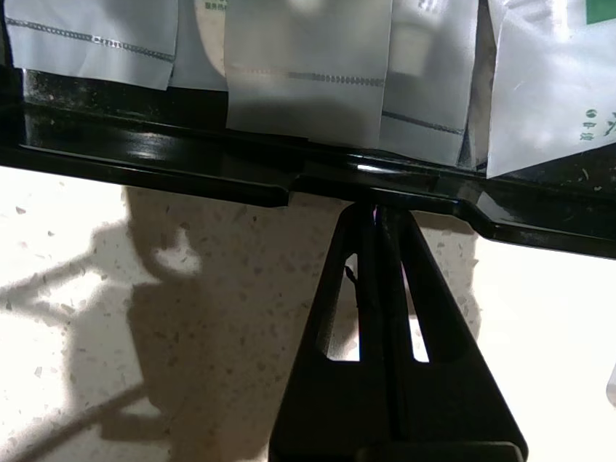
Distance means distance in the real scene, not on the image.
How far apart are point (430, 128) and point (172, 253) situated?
9.5 cm

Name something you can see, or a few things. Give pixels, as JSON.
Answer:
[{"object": "sachets", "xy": [306, 80]}]

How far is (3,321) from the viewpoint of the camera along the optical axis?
17.5 centimetres

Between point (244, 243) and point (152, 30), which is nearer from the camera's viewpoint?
point (152, 30)

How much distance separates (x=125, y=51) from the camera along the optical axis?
13.3 cm

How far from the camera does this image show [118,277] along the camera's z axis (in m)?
0.169

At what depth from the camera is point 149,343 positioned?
0.584ft

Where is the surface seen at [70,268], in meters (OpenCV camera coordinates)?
(-0.082, 0.013, 0.168)

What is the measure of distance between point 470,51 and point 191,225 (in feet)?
0.337

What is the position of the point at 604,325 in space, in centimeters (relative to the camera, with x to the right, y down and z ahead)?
(11.4, 3.7, 17.4)

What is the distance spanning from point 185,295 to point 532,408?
0.477 feet

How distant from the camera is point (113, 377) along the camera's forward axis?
0.602 feet

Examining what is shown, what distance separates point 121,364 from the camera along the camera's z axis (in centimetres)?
18.1

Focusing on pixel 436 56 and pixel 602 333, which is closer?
pixel 436 56

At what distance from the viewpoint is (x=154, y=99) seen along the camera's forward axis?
141mm

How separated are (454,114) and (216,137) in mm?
71

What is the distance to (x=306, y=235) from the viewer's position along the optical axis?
0.163 meters
